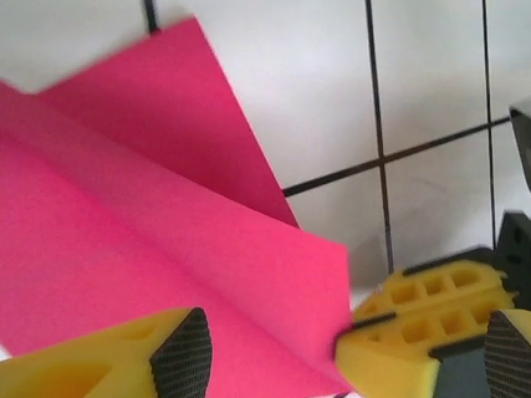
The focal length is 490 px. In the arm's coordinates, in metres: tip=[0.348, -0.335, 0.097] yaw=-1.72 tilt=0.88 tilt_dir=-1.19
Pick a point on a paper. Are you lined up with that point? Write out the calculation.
Paper: at (76, 235)
Going straight down, the gripper lands at: (157, 252)
Gap right in the image: about -0.020 m
Gap up in the image: about 0.007 m
Image right, in the arm's axes = (cos(yaw), sin(yaw)) = (cos(-1.72), sin(-1.72)) = (-0.149, -0.989)
Image up, in the arm's axes = (-sin(yaw), cos(yaw)) = (0.989, -0.149)
Move = gap right * image right + gap up * image up = -0.020 * (-0.149, -0.989) + 0.007 * (0.989, -0.149) = (0.010, 0.019) m
Target = tip + move = (0.348, -0.335) + (0.010, 0.019) = (0.358, -0.316) m
Distance to move = sqrt(0.010^2 + 0.019^2) = 0.021 m
Lined up (within 0.02 m)? 0.021 >= 0.02, so no
